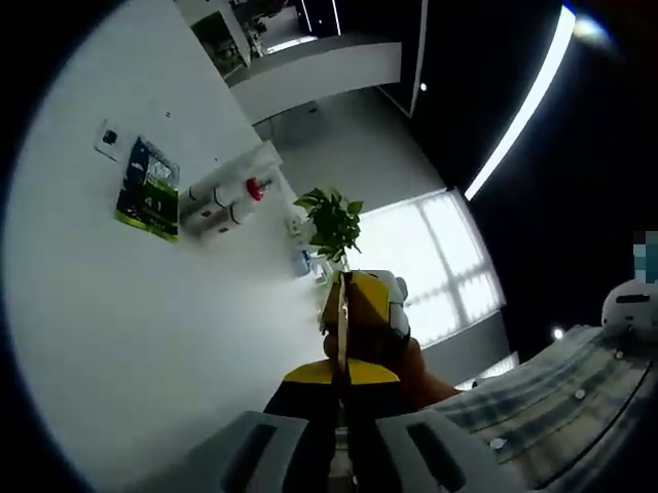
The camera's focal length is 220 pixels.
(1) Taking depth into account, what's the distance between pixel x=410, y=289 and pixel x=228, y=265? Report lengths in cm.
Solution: It comes to 221.9 cm.
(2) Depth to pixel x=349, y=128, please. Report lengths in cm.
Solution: 275.5 cm.
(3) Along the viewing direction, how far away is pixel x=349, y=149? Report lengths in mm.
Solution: Around 2684 mm.
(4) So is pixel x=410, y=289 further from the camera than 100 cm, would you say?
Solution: Yes
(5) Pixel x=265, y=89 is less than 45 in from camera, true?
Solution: No
